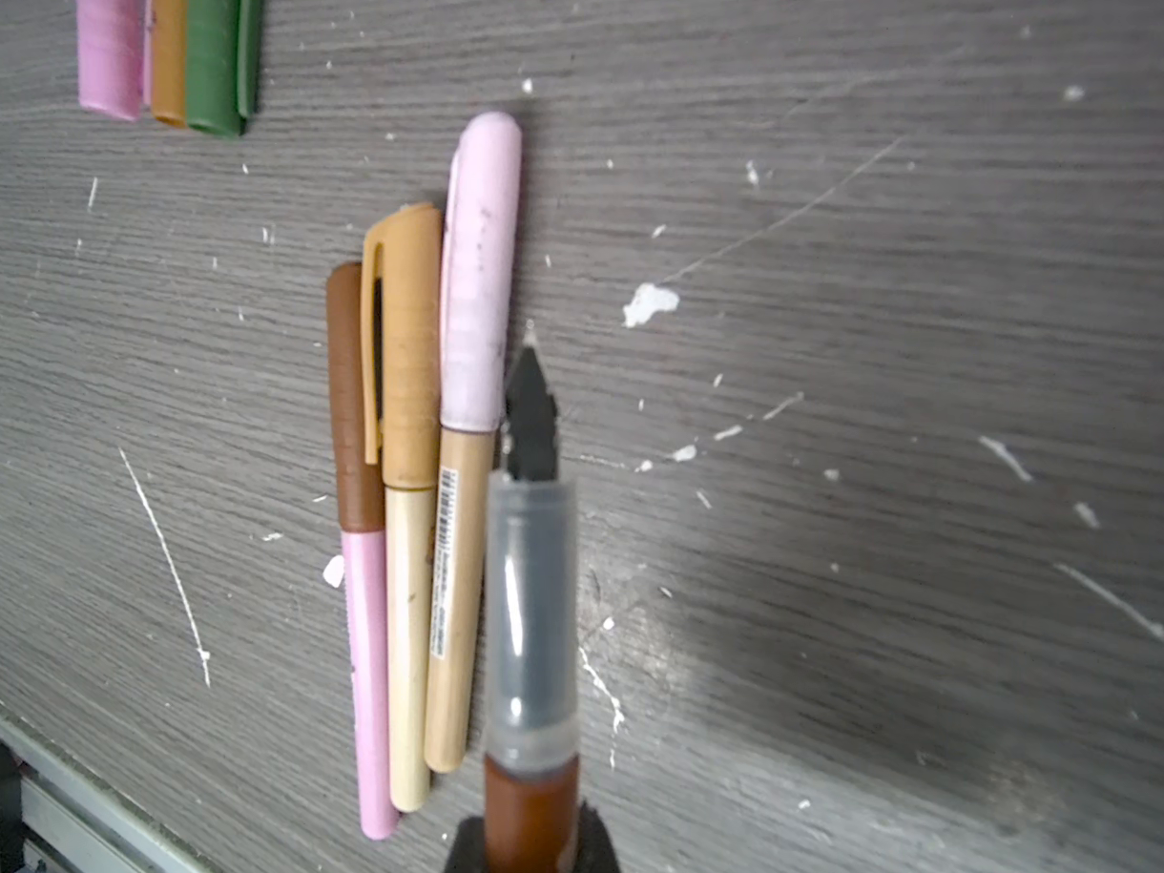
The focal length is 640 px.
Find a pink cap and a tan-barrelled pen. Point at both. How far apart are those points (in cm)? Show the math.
Pink cap: pixel (483, 179), depth ≈ 12.5 cm
Tan-barrelled pen: pixel (400, 279), depth ≈ 13.7 cm
Gap in the image plane ≈ 2.4 cm
Depth gap = 13.7 - 12.5 = 1.2 cm
Total distance = sqrt(gap in the image plane^2 + depth gap^2) = sqrt(2.4^2 + 1.2^2) = 2.7 cm
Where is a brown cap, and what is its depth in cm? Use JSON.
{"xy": [362, 489], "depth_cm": 15.1}
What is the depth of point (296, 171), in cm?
16.2
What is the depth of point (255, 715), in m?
0.200
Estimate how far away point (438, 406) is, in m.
0.144
